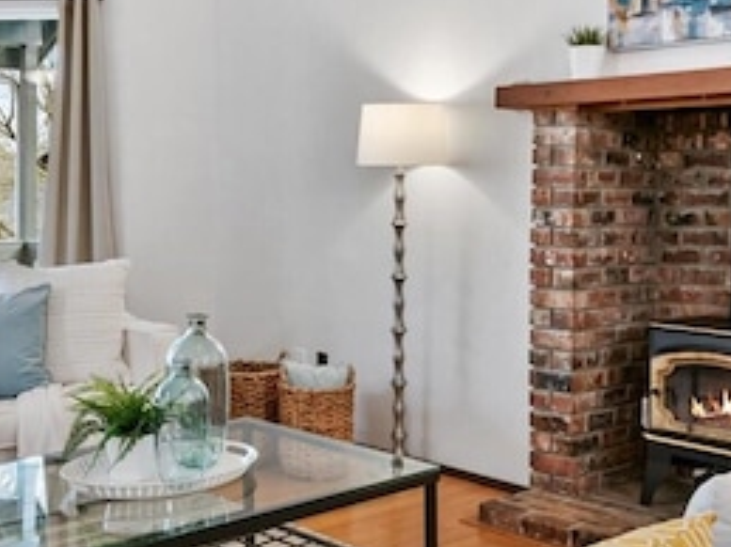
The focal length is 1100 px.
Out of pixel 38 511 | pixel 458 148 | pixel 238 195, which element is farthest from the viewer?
pixel 238 195

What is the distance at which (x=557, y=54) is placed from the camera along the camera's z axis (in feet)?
14.4

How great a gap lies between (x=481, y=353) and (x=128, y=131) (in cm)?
202

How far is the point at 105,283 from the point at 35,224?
1391 millimetres

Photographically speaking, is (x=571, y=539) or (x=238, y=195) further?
(x=238, y=195)

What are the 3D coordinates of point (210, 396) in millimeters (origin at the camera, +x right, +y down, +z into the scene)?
(-403, 316, 2825)

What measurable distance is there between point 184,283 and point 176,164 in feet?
1.99

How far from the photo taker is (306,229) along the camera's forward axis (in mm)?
5307

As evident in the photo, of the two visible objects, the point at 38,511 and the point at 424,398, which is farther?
the point at 424,398

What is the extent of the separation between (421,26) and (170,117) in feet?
4.64

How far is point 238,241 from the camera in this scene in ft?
18.4

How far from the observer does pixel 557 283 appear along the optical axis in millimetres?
4343

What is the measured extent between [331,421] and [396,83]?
151 centimetres

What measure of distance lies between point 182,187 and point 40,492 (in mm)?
3085

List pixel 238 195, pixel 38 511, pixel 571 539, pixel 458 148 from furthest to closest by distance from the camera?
pixel 238 195 → pixel 458 148 → pixel 571 539 → pixel 38 511

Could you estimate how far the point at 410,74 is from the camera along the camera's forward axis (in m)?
4.87

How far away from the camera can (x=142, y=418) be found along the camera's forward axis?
105 inches

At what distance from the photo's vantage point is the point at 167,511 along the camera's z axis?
250 centimetres

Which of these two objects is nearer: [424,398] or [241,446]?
[241,446]

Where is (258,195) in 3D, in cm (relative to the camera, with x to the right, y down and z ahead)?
(-54, -39, 549)

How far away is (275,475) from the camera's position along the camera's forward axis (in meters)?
2.87

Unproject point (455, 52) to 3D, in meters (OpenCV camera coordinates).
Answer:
(0.37, -0.94, 4.70)

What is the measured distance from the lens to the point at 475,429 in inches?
187
